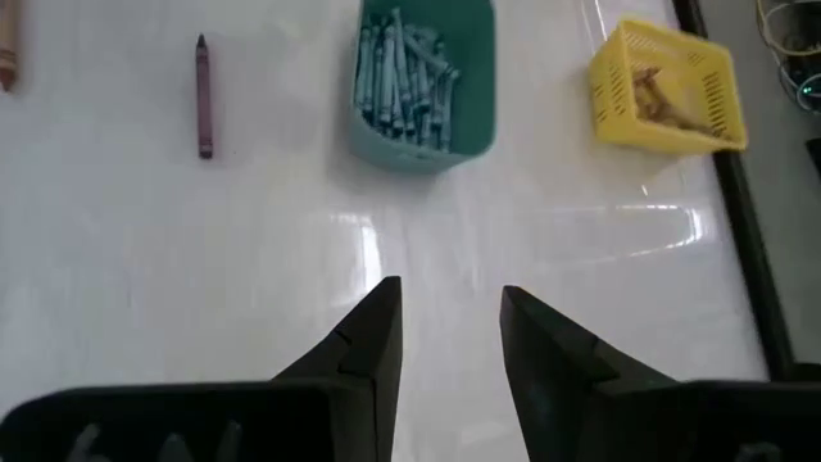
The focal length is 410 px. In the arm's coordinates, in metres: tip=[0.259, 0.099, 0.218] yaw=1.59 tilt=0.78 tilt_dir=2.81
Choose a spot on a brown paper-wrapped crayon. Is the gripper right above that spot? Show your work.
Brown paper-wrapped crayon: at (9, 58)
Going straight down, the gripper lands at: (339, 354)
Gap right in the image ~ -0.213 m
Gap up in the image ~ 0.161 m
Image right, in the arm's axes = (cos(yaw), sin(yaw)) = (cos(1.59), sin(1.59)) = (-0.019, 1.000)
Image up, in the arm's axes = (-sin(yaw), cos(yaw)) = (-1.000, -0.019)
Move = gap right * image right + gap up * image up = -0.213 * (-0.019, 1.000) + 0.161 * (-1.000, -0.019) = (-0.157, -0.216) m
New position = tip + move = (0.259, 0.099) + (-0.157, -0.216) = (0.102, -0.117) m
Distance to move = sqrt((-0.157)**2 + (-0.216)**2) = 0.267 m
Lined up (within 0.02 m)? 0.267 >= 0.02, so no
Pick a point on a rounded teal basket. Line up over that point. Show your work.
Rounded teal basket: at (471, 19)
Going straight down, the gripper lands at: (339, 354)
Gap right in the image ~ 0.081 m
Gap up in the image ~ 0.265 m
Image right, in the arm's axes = (cos(yaw), sin(yaw)) = (cos(1.59), sin(1.59)) = (-0.019, 1.000)
Image up, in the arm's axes = (-sin(yaw), cos(yaw)) = (-1.000, -0.019)
Move = gap right * image right + gap up * image up = 0.081 * (-0.019, 1.000) + 0.265 * (-1.000, -0.019) = (-0.267, 0.076) m
New position = tip + move = (0.259, 0.099) + (-0.267, 0.076) = (-0.008, 0.175) m
Distance to move = sqrt((-0.267)**2 + 0.076**2) = 0.278 m
Lined up before moving (within 0.02 m)? 0.278 >= 0.02, so no
